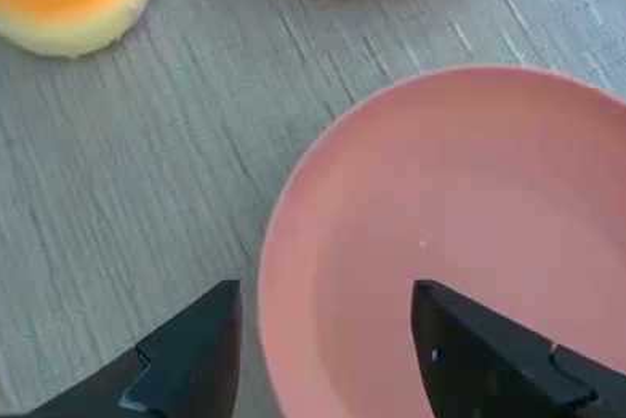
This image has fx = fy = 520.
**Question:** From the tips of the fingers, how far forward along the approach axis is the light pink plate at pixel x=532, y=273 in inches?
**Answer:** 4.2 in

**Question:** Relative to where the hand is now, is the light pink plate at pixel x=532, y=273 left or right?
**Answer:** Right

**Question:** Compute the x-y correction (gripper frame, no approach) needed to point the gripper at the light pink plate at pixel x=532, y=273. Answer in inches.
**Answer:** Right by 3.7 in and down by 1.8 in

